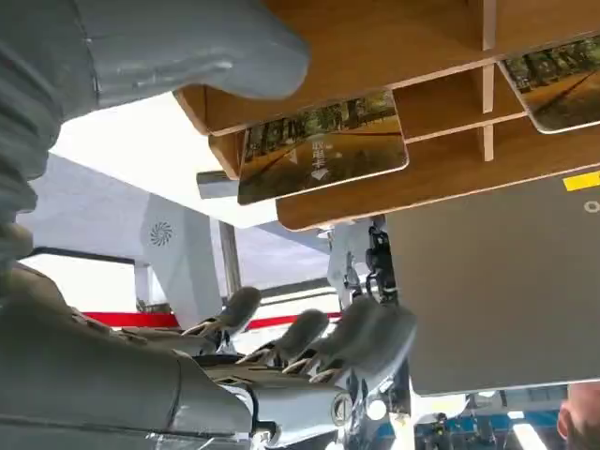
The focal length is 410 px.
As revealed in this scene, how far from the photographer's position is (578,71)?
12.0 cm

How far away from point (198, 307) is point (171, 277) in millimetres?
144

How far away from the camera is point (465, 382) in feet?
0.905

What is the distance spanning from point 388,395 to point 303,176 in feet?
6.877

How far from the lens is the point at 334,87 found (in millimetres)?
144

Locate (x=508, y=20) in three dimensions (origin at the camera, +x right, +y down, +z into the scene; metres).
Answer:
(0.072, -0.070, 0.138)

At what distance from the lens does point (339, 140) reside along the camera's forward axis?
133mm

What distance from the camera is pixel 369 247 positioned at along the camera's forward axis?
217.7cm

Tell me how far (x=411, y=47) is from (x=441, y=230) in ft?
0.718

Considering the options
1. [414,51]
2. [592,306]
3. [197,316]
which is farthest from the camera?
[197,316]

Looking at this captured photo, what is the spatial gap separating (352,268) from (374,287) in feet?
0.486

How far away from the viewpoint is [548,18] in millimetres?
134

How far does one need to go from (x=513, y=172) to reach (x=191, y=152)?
32.0 cm

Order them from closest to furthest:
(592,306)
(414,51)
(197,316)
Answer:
(414,51) → (592,306) → (197,316)

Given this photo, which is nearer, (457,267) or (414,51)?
(414,51)

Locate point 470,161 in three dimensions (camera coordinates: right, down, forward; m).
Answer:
(0.074, -0.027, 0.174)

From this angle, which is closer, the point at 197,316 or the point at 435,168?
the point at 435,168

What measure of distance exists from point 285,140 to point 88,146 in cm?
29.2

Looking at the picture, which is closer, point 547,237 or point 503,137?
point 503,137

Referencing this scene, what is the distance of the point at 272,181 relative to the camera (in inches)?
5.16

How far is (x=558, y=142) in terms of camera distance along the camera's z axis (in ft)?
0.541

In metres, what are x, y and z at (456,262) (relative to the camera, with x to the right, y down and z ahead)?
(0.123, 0.030, 0.317)

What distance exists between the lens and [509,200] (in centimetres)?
32.6
